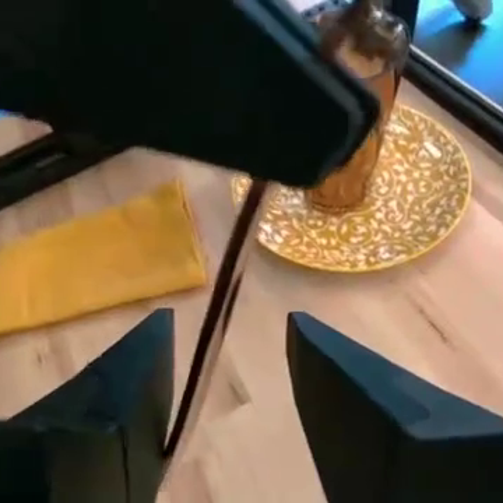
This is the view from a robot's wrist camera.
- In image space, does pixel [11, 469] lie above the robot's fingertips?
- no
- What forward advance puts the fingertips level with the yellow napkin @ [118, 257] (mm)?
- 326 millimeters
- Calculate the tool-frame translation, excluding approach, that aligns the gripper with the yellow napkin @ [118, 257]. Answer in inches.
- left 3.3 inches; down 4.2 inches
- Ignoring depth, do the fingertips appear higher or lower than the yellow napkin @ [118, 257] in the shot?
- lower
